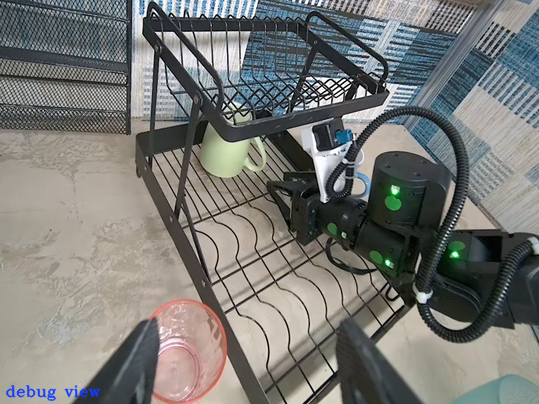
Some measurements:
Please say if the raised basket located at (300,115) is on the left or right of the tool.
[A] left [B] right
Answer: B
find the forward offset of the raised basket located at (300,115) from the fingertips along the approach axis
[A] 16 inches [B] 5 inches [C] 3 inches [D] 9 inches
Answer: D
